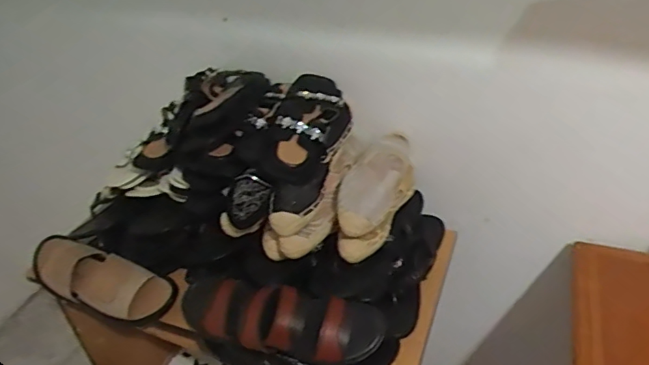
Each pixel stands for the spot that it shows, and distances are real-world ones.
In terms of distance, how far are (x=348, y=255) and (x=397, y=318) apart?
13.6cm

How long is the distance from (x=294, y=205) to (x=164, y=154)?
28.9 cm

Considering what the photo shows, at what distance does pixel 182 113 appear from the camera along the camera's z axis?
0.89 m

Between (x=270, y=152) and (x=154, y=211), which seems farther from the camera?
(x=154, y=211)

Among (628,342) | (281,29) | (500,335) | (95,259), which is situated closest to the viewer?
(628,342)

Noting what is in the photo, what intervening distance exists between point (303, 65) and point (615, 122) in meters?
0.60

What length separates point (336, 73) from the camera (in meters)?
1.13

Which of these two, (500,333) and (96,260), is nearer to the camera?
(96,260)

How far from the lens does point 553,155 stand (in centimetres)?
102.7

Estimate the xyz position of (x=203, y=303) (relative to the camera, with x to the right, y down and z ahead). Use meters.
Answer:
(-0.195, 0.194, 0.836)

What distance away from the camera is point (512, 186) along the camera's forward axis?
108.4 centimetres

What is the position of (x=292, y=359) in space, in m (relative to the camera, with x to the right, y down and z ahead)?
(-0.049, 0.266, 0.784)

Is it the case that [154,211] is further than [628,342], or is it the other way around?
[154,211]

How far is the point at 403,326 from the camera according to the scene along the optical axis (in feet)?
2.75

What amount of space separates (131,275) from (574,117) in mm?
852

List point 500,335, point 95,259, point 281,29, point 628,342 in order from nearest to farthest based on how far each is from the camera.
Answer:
point 628,342
point 95,259
point 281,29
point 500,335

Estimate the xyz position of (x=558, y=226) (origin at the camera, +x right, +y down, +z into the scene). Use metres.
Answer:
(0.475, 0.090, 1.058)

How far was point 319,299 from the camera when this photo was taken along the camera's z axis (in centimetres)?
82.3

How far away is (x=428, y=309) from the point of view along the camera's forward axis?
2.937 feet

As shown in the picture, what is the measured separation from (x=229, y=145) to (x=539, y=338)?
0.98 metres

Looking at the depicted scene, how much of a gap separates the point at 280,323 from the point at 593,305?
0.53 meters

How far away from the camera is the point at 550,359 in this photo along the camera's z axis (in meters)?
1.35

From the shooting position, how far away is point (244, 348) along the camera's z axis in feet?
2.63
